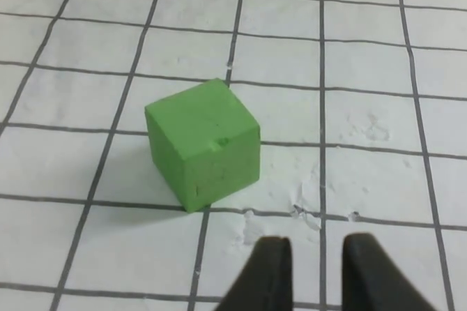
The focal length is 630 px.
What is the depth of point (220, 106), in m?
0.253
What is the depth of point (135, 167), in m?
0.275
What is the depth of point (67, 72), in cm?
31.6
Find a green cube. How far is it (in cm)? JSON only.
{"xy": [203, 129], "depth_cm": 24.4}
